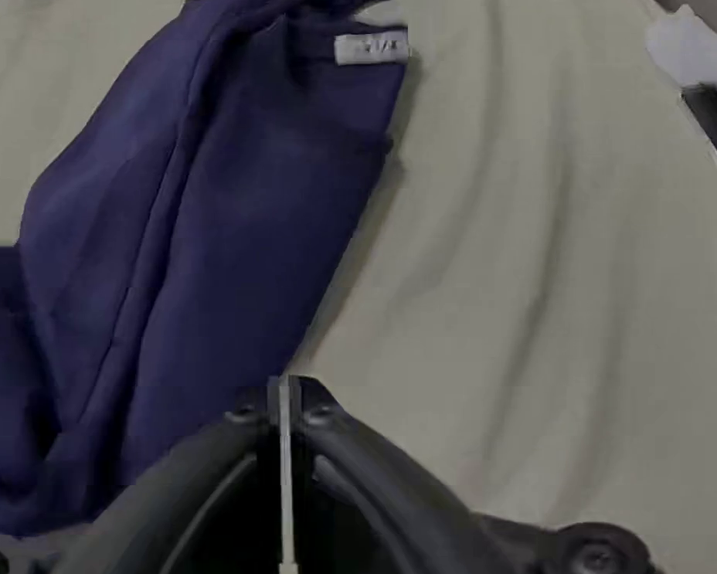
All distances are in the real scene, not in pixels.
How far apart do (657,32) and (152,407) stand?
1.537ft

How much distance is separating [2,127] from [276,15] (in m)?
0.301

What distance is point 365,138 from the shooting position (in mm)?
262

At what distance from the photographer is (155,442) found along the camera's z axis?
198 mm

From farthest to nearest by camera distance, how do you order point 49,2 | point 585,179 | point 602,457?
point 49,2 > point 585,179 > point 602,457

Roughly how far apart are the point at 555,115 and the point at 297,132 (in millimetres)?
182

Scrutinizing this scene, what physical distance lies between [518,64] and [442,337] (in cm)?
21.8

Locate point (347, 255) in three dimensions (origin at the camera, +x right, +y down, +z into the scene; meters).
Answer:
(-0.006, -0.018, 0.249)

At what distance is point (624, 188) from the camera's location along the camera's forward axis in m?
0.251

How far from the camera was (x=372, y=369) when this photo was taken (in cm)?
22.6

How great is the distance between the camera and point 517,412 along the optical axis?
0.212 m

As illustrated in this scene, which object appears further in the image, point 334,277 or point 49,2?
point 49,2

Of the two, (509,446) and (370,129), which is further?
(370,129)

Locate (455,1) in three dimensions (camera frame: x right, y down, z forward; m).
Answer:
(0.097, -0.247, 0.330)

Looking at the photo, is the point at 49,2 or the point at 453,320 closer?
the point at 453,320

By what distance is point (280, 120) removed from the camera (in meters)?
0.252

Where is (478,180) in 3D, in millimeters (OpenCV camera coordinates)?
(75, -63, 261)

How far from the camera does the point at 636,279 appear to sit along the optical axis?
0.230m

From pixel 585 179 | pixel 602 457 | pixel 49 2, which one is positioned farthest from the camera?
pixel 49 2

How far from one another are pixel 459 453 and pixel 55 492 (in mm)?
202

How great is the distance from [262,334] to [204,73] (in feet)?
0.565

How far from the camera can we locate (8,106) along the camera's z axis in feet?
1.080

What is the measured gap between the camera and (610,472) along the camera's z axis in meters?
0.196
